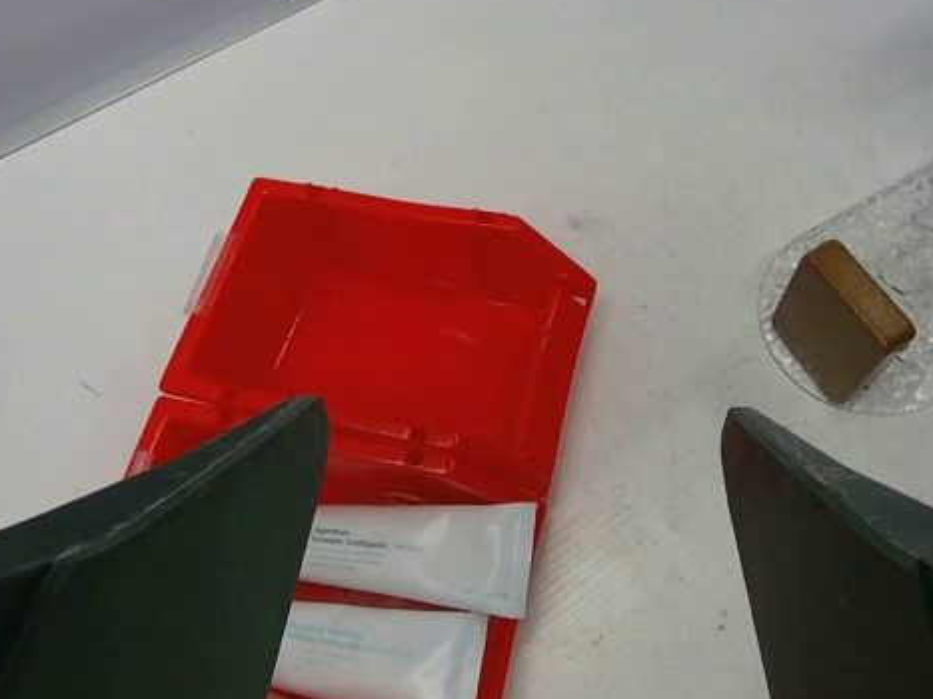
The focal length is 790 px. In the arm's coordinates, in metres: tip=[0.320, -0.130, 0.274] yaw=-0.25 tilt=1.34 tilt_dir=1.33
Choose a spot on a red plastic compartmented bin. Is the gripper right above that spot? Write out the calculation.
Red plastic compartmented bin: pixel (434, 322)
Spot straight below the gripper: (561, 602)
Error right in the picture ≈ -0.073 m
Error up in the picture ≈ 0.149 m
Picture right, in the arm's axes = (cos(yaw), sin(yaw)) = (cos(-0.25), sin(-0.25)) = (0.969, -0.247)
Picture up, in the arm's axes = (-sin(yaw), cos(yaw)) = (0.247, 0.969)
Move = error right × picture right + error up × picture up = -0.073 × (0.969, -0.247) + 0.149 × (0.247, 0.969) = (-0.034, 0.162) m
New position = tip + move = (0.320, -0.130) + (-0.034, 0.162) = (0.286, 0.032) m
Length of the move = √((-0.034)² + 0.162²) = 0.166 m
Lined up (within 0.02 m)? 0.166 ≥ 0.02, so no
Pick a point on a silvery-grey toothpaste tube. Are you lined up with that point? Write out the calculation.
Silvery-grey toothpaste tube: pixel (452, 556)
Spot straight below the gripper: (561, 602)
Error right in the picture ≈ -0.046 m
Error up in the picture ≈ 0.012 m
Picture right, in the arm's axes = (cos(yaw), sin(yaw)) = (cos(-0.25), sin(-0.25)) = (0.969, -0.247)
Picture up, in the arm's axes = (-sin(yaw), cos(yaw)) = (0.247, 0.969)
Move = error right × picture right + error up × picture up = -0.046 × (0.969, -0.247) + 0.012 × (0.247, 0.969) = (-0.042, 0.023) m
New position = tip + move = (0.320, -0.130) + (-0.042, 0.023) = (0.278, -0.107) m
Length of the move = √((-0.042)² + 0.023²) = 0.048 m
Lined up (within 0.02 m)? 0.048 ≥ 0.02, so no
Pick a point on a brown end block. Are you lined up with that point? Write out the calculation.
Brown end block: pixel (842, 326)
Spot straight below the gripper: (561, 602)
Error right in the picture ≈ 0.131 m
Error up in the picture ≈ 0.114 m
Picture right, in the arm's axes = (cos(yaw), sin(yaw)) = (cos(-0.25), sin(-0.25)) = (0.969, -0.247)
Picture up, in the arm's axes = (-sin(yaw), cos(yaw)) = (0.247, 0.969)
Move = error right × picture right + error up × picture up = 0.131 × (0.969, -0.247) + 0.114 × (0.247, 0.969) = (0.155, 0.078) m
New position = tip + move = (0.320, -0.130) + (0.155, 0.078) = (0.475, -0.052) m
Length of the move = √(0.155² + 0.078²) = 0.174 m
Lined up (within 0.02 m)? 0.174 ≥ 0.02, so no
